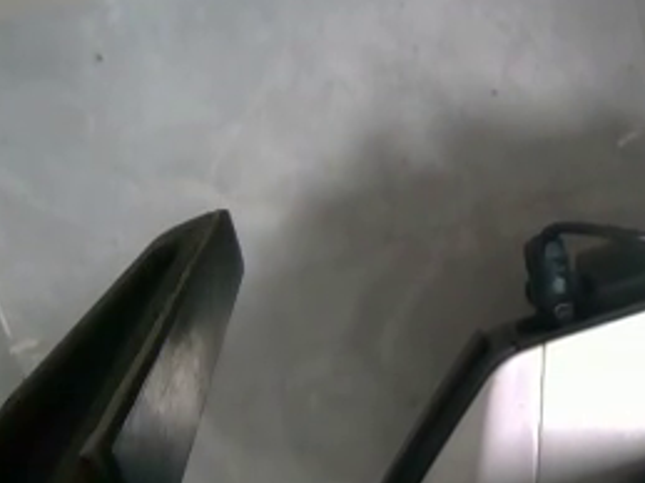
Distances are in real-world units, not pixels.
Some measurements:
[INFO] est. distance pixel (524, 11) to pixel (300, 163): 20.2 centimeters.
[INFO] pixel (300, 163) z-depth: 62.9 centimeters.
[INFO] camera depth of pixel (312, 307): 64.3 centimeters.
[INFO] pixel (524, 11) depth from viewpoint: 60.0 centimeters.
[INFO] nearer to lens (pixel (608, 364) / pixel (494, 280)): Pixel (608, 364).
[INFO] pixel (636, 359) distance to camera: 38.8 centimeters.
